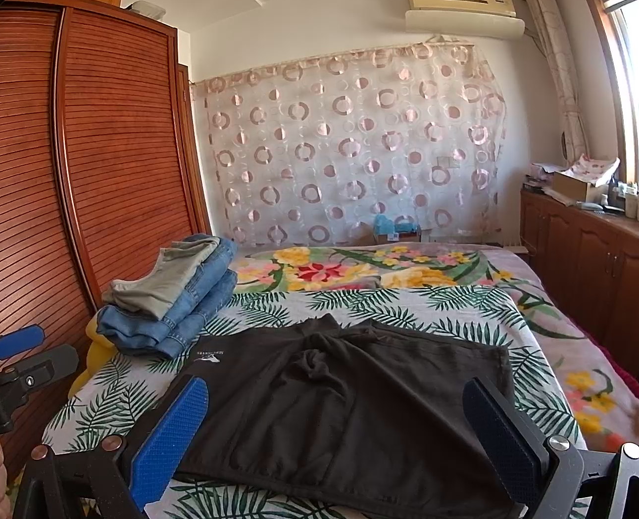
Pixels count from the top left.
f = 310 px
* **measured depth of pixel column 441, row 188:** 1.95 meters.
* **pixel column 536, row 133 distance from viewpoint:** 1.67 meters.
* **farther from viewpoint pixel column 175, row 110 vs pixel column 442, row 74:** Pixel column 442, row 74.
* **lens-to-pixel column 125, row 69 distance:** 0.90 meters.
